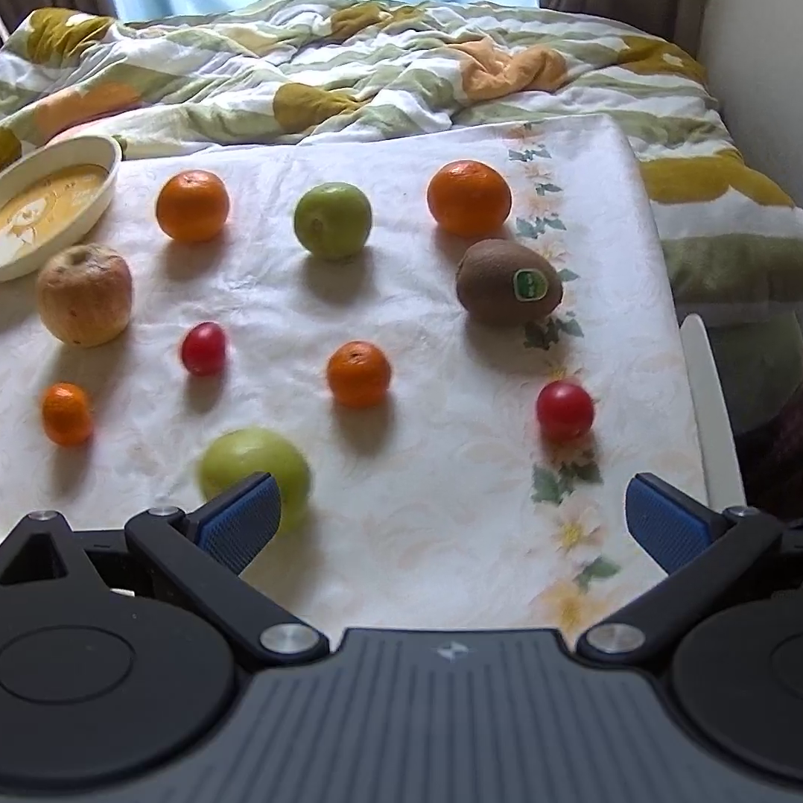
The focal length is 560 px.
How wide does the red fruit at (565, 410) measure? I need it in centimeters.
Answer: About 3 centimeters.
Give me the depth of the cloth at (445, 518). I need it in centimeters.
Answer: About 26 centimeters.
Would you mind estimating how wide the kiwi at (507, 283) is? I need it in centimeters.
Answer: About 6 centimeters.
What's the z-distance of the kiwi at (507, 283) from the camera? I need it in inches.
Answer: About 12 inches.
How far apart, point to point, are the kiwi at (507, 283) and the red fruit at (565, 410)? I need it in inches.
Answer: About 3 inches.
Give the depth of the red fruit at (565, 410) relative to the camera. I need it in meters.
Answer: About 0.27 meters.
